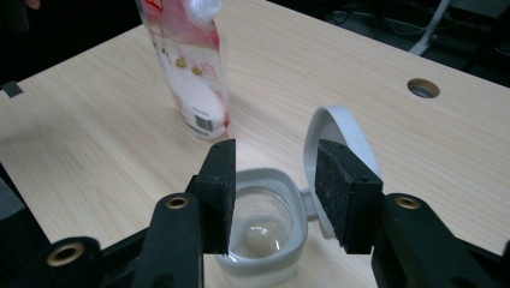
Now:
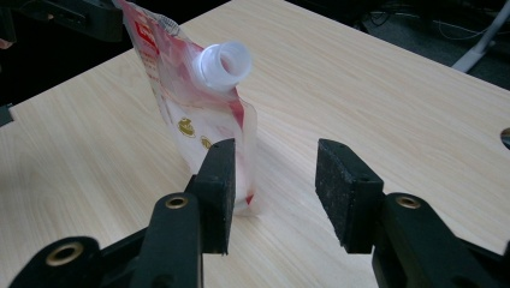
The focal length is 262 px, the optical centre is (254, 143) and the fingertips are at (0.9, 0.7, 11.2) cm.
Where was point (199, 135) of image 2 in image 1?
[190, 66]
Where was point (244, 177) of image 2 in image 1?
[222, 101]
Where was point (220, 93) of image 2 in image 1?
[205, 24]
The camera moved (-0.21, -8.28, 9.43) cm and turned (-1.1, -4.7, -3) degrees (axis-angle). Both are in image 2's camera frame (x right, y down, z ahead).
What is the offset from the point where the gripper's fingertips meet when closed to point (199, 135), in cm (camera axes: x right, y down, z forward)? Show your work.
In image 1: (190, 66)
Lens distortion: small
With the camera's turn undone = (190, 66) rotated by (1.1, 4.7, 3) degrees = (216, 59)
Shift in y = 59 - 135 = -76 px
Pixels from centre = 59 - 143 = -84 px
Depth = (focal length * move down - pixels from centre * move ahead) / shift = (262 * (-8.28) - (-84) * 9.43) / (-76) = (-2169.36 - (-792.12)) / (-76) = -1377.24 / (-76) = 18.1 cm
Right of the camera = (x - centre x) * depth / focal length = (199 - 254) * 18.1 / 262 = -3.8 cm
Down from the camera = (y - centre y) * depth / focal length = (135 - 143) * 18.1 / 262 = -0.6 cm
From the fingertips = (right, down, depth) - fingertips = (-3.8, -0.6, 18.1) - (0.9, 0.7, 11.2) = (-4.7, -1.3, 6.9) cm
Between the fingers? no
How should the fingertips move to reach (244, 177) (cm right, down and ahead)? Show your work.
In image 1: (222, 101)
Lens distortion: small
With the camera's turn undone = (222, 101) rotated by (1.1, 4.7, 3) degrees = (246, 95)
Shift in y = 95 - 177 = -82 px
Pixels from centre = 95 - 143 = -48 px
Depth = (focal length * move down - pixels from centre * move ahead) / shift = (262 * (-8.28) - (-48) * 9.43) / (-82) = (-2169.36 - (-452.64)) / (-82) = -1716.72 / (-82) = 20.9 cm
Right of the camera = (x - centre x) * depth / focal length = (244 - 254) * 20.9 / 262 = -0.8 cm
Down from the camera = (y - centre y) * depth / focal length = (177 - 143) * 20.9 / 262 = 2.7 cm
From the fingertips = (right, down, depth) - fingertips = (-0.8, 2.7, 20.9) - (0.9, 0.7, 11.2) = (-1.7, 2.0, 9.7) cm
Between the fingers? no
